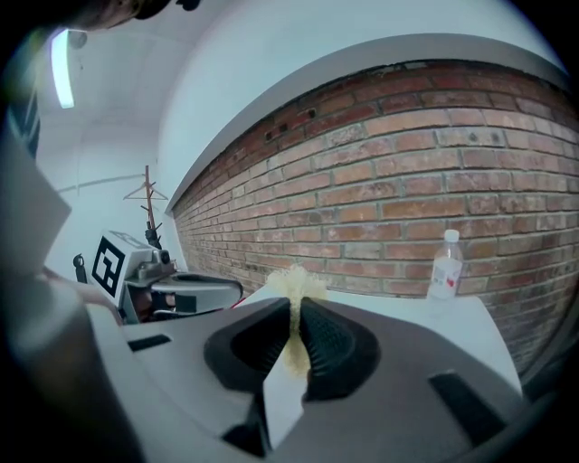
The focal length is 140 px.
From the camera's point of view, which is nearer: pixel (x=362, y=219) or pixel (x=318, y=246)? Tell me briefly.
Pixel (x=362, y=219), it seems.
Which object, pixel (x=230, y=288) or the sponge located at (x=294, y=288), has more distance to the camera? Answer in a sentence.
Pixel (x=230, y=288) sits farther back.
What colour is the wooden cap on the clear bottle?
It's white, and doesn't look wooden.
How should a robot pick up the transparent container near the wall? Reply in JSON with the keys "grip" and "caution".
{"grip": "close gently around the middle of its body", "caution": "avoid squeezing hard, as thin plastic can dent, and keep it upright"}
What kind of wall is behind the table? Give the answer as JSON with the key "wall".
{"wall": "exposed brick"}
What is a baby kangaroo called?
A joey
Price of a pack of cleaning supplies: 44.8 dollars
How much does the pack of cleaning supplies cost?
44.8 dollars
